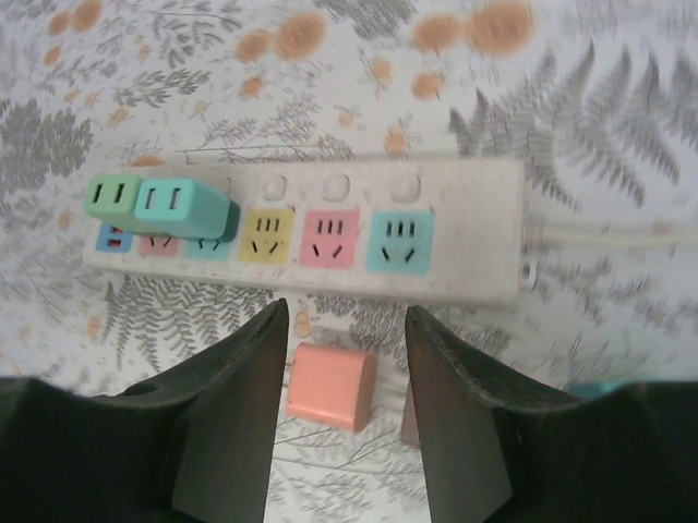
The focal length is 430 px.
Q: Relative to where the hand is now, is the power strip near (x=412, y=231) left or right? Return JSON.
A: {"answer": "right"}
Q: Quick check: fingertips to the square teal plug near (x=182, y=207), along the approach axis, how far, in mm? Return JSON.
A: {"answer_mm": 89}
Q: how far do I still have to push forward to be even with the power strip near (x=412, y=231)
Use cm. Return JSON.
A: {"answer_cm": 7.8}
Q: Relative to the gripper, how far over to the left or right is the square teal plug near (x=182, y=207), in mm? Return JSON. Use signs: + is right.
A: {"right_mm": -90}
